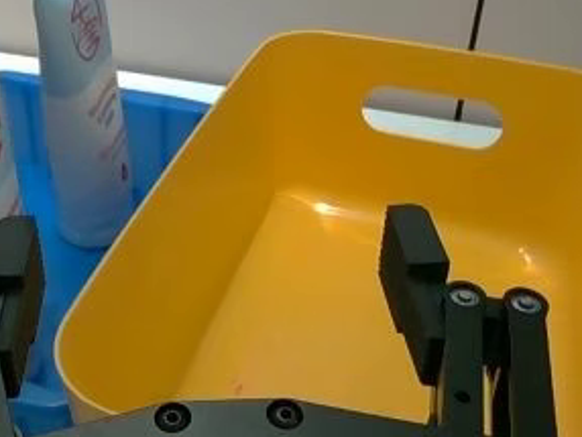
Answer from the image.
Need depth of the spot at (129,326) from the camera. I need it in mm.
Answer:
~318 mm
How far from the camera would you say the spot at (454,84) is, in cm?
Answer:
~42.4 cm
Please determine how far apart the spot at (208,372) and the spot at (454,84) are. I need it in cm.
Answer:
~19.3 cm
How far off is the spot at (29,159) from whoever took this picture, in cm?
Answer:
~50.4 cm
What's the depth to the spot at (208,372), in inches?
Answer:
~15.4 in
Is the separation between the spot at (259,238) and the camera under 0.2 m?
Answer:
no
